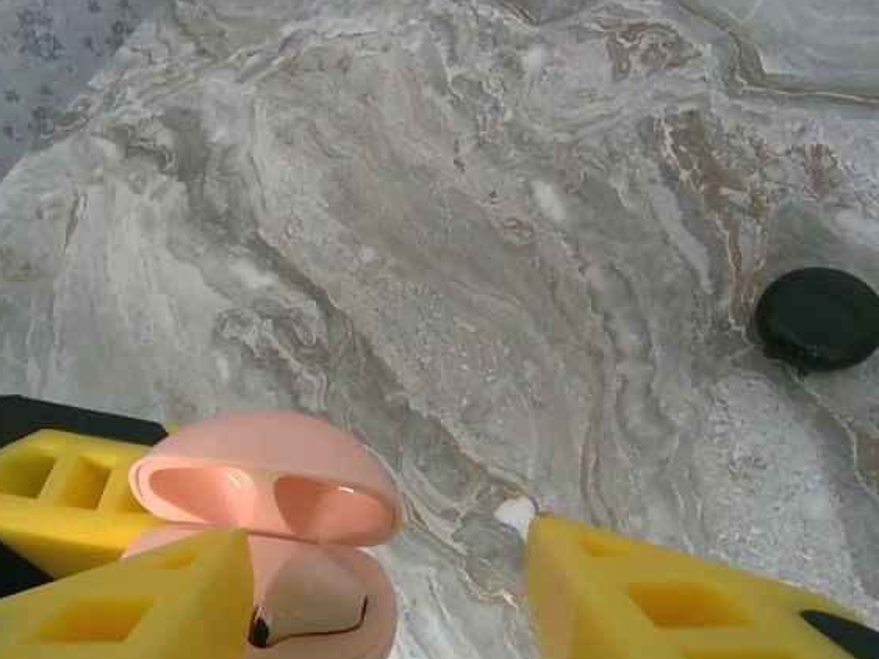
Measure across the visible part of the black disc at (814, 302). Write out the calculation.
True size ≈ 4.8 cm
Edge pixels: (814, 266), (814, 370)
Size in pixels = 370 - 266 = 104 px
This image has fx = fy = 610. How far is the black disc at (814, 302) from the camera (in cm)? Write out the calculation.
Distance = focal length * true size / size in pixels = 610 * 4.8 / 104 = 28.2 cm
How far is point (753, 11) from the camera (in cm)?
36.3
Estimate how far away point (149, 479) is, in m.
0.105
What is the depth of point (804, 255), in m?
0.301
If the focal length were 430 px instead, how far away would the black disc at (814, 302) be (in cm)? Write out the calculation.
Distance = focal length * true size / size in pixels = 430 * 4.8 / 104 = 19.8 cm
